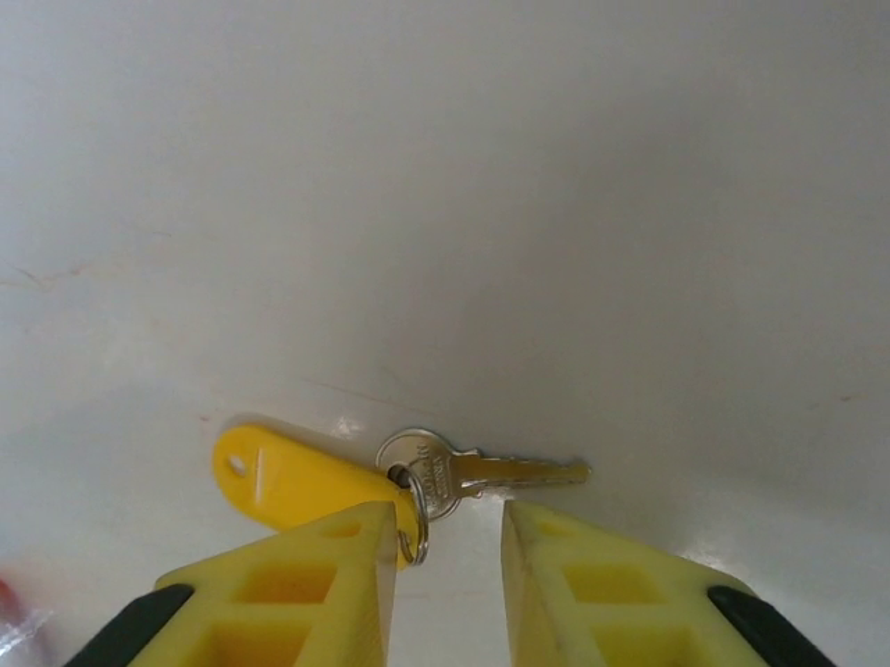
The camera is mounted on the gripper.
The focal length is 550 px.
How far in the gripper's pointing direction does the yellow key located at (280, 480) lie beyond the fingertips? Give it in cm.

1.5

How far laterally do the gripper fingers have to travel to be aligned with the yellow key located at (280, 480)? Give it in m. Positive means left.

0.034

